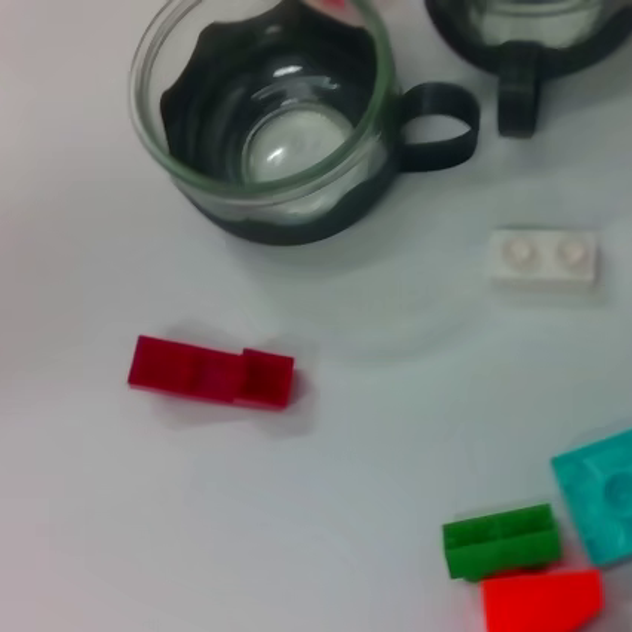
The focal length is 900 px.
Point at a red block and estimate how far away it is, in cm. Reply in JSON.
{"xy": [531, 609], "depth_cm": 24.7}
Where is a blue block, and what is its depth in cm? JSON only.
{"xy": [631, 505], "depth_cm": 25.9}
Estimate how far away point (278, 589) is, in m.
0.270
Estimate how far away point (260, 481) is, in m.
0.280
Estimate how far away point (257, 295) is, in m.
0.297
